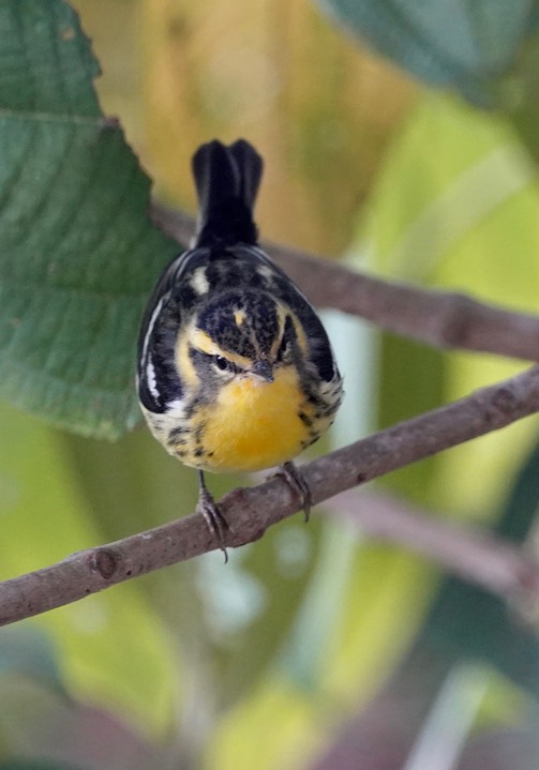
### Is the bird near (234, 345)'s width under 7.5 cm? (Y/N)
Y

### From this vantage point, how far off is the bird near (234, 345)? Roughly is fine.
38 cm

